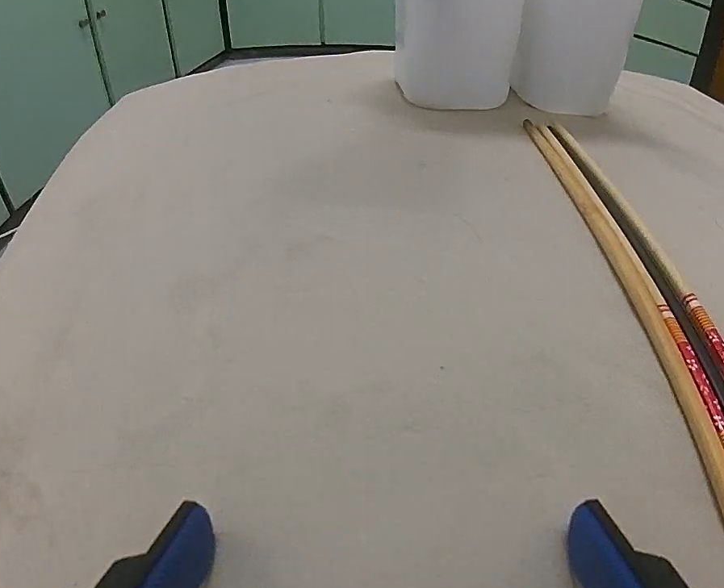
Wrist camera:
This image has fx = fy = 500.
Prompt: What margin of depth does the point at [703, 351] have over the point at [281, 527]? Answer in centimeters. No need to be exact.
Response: 3

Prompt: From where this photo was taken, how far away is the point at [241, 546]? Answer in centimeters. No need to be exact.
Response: 10

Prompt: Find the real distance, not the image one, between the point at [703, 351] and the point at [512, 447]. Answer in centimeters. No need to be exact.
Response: 8

